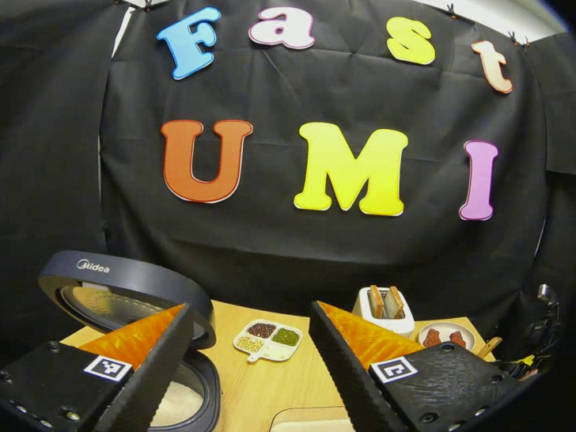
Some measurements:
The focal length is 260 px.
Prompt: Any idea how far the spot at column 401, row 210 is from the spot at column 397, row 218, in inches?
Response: 1.3 inches

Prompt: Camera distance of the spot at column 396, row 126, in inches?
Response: 27.4 inches

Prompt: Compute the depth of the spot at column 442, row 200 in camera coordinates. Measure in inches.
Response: 27.4 inches

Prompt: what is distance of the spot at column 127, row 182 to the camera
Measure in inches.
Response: 29.8 inches

